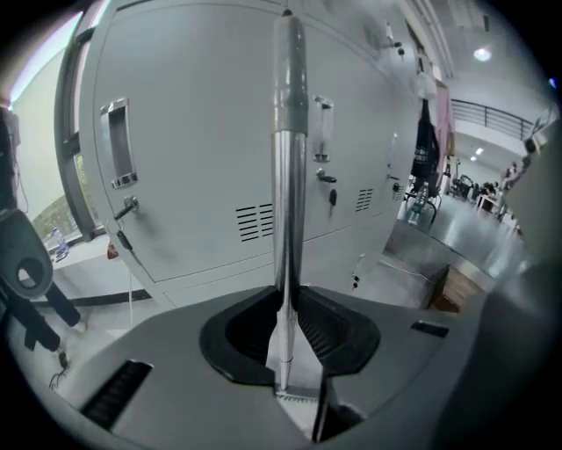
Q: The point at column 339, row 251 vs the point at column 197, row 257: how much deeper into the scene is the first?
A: 18.7 centimetres.
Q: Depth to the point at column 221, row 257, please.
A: 22.1 centimetres.
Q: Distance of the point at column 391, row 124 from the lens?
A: 24.3 centimetres.
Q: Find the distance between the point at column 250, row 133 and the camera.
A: 15.1 centimetres.
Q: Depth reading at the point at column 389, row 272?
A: 73.7 centimetres.
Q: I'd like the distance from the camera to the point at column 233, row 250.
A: 22.4 centimetres.
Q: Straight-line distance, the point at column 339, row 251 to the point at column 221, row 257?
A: 32.8 centimetres.
